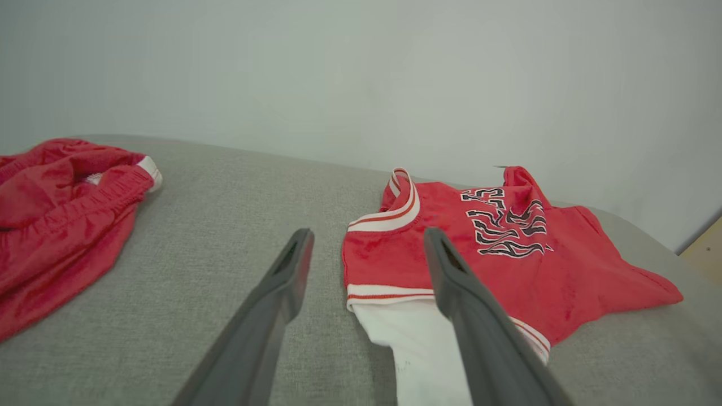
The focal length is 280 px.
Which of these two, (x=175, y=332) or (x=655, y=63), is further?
(x=655, y=63)

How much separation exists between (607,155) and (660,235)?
0.57 m

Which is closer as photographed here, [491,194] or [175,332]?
[175,332]

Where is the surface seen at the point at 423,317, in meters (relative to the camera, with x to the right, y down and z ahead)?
(0.045, 0.081, 0.190)

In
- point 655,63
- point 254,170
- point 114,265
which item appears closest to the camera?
point 114,265

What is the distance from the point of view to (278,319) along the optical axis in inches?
2.83

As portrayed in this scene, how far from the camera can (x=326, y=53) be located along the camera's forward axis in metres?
0.52

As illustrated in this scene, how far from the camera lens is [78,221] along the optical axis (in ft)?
0.59

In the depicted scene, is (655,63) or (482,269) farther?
(655,63)

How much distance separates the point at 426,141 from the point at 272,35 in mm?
374

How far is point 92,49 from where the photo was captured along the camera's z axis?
0.46 metres

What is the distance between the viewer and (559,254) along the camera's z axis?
27.4cm

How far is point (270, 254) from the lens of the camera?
0.22 metres

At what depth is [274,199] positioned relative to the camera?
289mm

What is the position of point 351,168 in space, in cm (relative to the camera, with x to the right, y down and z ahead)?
(-1.4, -5.2, 41.6)

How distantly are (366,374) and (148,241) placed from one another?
18.7 centimetres

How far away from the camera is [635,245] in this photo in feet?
1.53

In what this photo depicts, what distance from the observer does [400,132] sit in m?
0.62

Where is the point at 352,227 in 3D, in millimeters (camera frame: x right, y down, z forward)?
(-8, 23, 257)

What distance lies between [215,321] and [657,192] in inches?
49.93

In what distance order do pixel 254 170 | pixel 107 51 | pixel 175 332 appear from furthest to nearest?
pixel 107 51
pixel 254 170
pixel 175 332

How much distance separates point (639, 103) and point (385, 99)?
66.4 cm

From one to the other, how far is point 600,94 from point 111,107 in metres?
1.05
